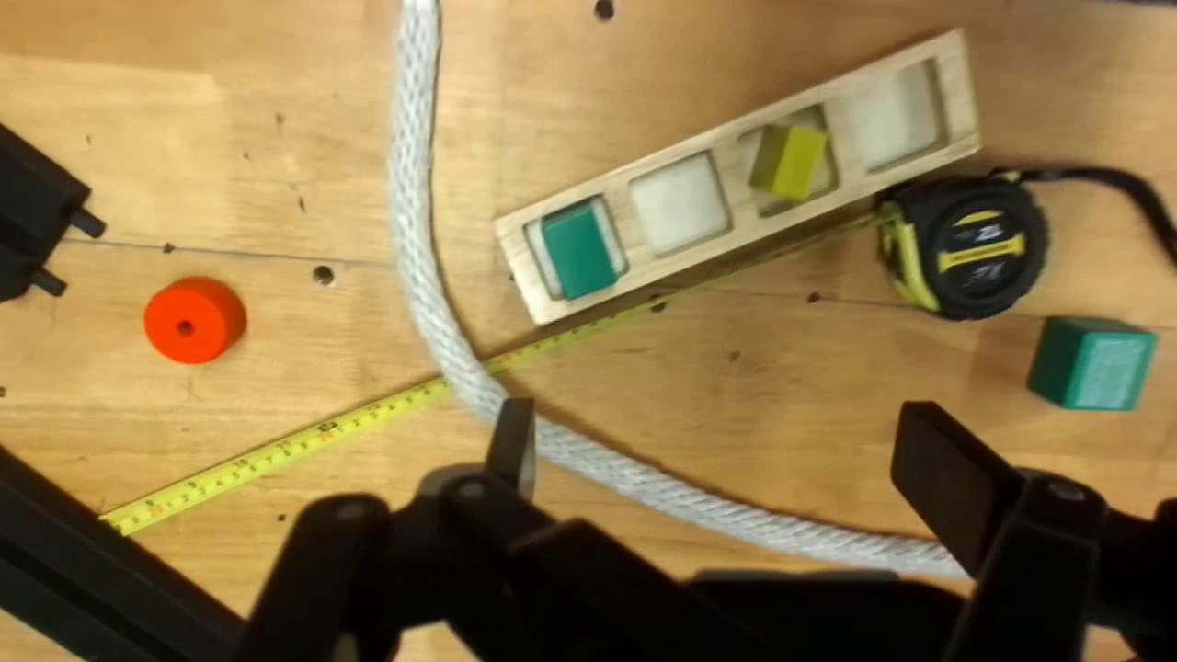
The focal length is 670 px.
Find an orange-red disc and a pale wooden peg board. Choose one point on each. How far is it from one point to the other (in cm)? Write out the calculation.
Orange-red disc: at (194, 315), depth ≈ 29.8 cm
Pale wooden peg board: at (860, 182), depth ≈ 30.0 cm
Offset in the image plane ≈ 30.0 cm
Depth offset = 30.0 - 29.8 = 0.2 cm
Total distance = sqrt(offset in the image plane^2 + depth offset^2) = sqrt(30.0^2 + 0.2^2) = 30.0 cm
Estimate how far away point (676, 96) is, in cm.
29.5
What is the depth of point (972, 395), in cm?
35.1
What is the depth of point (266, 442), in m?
0.34
